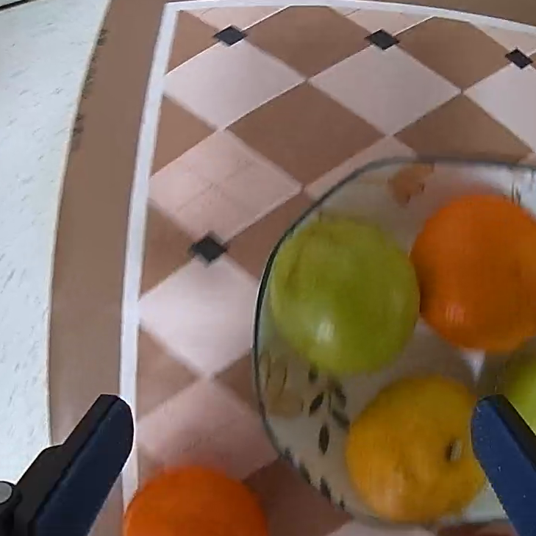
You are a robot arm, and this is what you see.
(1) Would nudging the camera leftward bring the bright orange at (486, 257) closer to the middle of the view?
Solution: no
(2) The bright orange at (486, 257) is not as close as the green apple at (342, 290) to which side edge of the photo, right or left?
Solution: left
